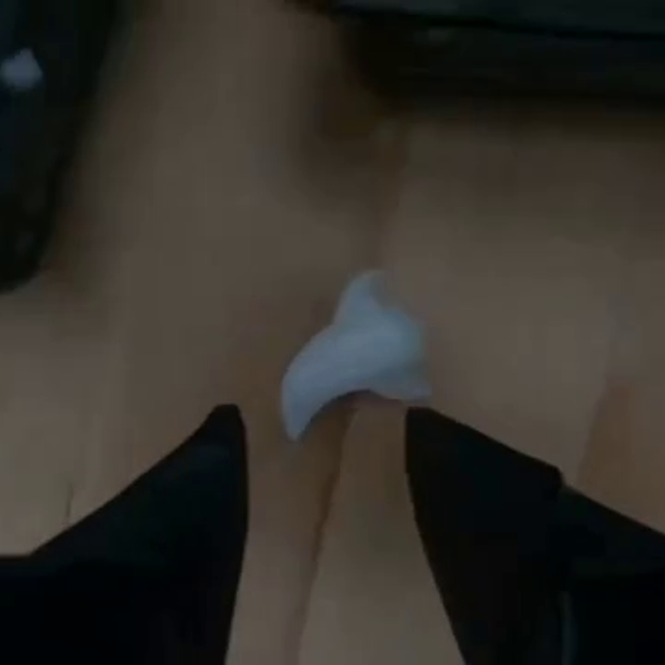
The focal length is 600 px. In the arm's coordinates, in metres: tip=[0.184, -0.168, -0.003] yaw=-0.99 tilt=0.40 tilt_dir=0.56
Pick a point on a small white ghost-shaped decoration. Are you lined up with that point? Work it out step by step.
Small white ghost-shaped decoration: at (361, 357)
Where the gripper would land: (336, 437)
Gap right in the image ≈ 0.004 m
Gap up in the image ≈ 0.015 m
Image right, in the arm's axes = (cos(yaw), sin(yaw)) = (cos(-0.99), sin(-0.99)) = (0.549, -0.836)
Image up, in the arm's axes = (-sin(yaw), cos(yaw)) = (0.836, 0.549)
Move = gap right × image right + gap up × image up = 0.004 × (0.549, -0.836) + 0.015 × (0.836, 0.549) = (0.015, 0.005) m
Target = tip + move = (0.184, -0.168) + (0.015, 0.005) = (0.199, -0.163) m
Length of the move = √(0.015² + 0.005²) = 0.016 m
Lined up (within 0.02 m)? 0.016 < 0.02, so yes
